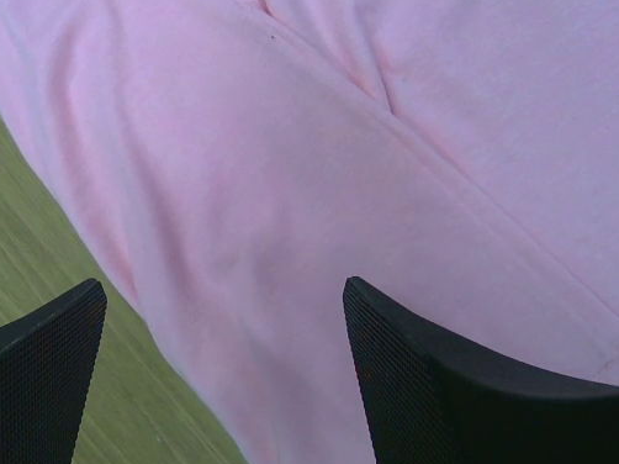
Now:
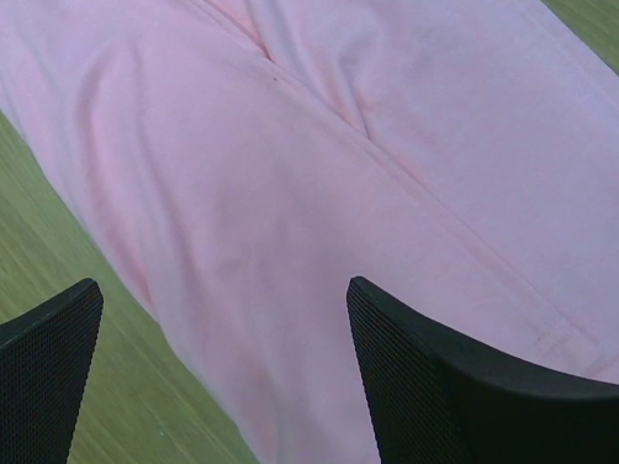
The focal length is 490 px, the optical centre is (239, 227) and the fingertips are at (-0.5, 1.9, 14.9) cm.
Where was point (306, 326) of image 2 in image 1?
[311, 336]
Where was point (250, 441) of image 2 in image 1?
[250, 459]
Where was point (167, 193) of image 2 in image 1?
[151, 178]
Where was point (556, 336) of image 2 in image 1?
out of view
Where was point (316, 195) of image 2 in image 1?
[324, 181]
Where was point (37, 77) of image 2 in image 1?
[7, 43]
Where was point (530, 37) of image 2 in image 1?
out of view
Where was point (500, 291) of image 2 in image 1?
[556, 305]
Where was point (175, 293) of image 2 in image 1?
[163, 293]
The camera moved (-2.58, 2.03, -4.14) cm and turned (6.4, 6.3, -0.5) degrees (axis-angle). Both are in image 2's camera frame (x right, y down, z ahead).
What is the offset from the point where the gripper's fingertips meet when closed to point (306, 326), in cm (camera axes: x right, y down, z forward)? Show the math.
In image 1: (311, 336)
Lens distortion: small
Corrected for the turn = (311, 336) rotated by (-6.4, -6.3, 0.5) degrees = (257, 394)
Parallax in y = 394 − 326 = 68 px
Pixels from centre = 394 − 227 = 167 px
Depth = (focal length × move down − pixels from centre × move ahead) ÷ parallax = (490 × 2.03 − 167 × (-4.14)) ÷ 68 = (994.7 − (-691.38)) ÷ 68 = 1686.08 ÷ 68 = 24.8 cm
Right of the camera = (x − centre x) × depth ÷ focal length = (306 − 239) × 24.8 ÷ 490 = 3.4 cm
Down from the camera = (y − centre y) × depth ÷ focal length = (326 − 227) × 24.8 ÷ 490 = 5.0 cm
From the fingertips = (right, down, depth) − fingertips = (3.4, 5.0, 24.8) − (-0.5, 1.9, 14.9) = (3.9, 3.1, 9.9) cm
Between the fingers? no
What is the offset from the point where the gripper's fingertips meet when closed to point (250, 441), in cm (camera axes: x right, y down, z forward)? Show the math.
In image 1: (250, 459)
Lens distortion: small
Corrected for the turn = (250, 459) rotated by (-6.4, -6.3, 0.5) degrees = (193, 531)
Parallax in y = 531 − 441 = 90 px
Pixels from centre = 531 − 227 = 304 px
Depth = (focal length × move down − pixels from centre × move ahead) ÷ parallax = (490 × 2.03 − 304 × (-4.14)) ÷ 90 = (994.7 − (-1258.56)) ÷ 90 = 2253.26 ÷ 90 = 25.0 cm
Right of the camera = (x − centre x) × depth ÷ focal length = (250 − 239) × 25.0 ÷ 490 = 0.6 cm
Down from the camera = (y − centre y) × depth ÷ focal length = (441 − 227) × 25.0 ÷ 490 = 10.9 cm
From the fingertips = (right, down, depth) − fingertips = (0.6, 10.9, 25.0) − (-0.5, 1.9, 14.9) = (1.1, 9.0, 10.1) cm
Between the fingers? no
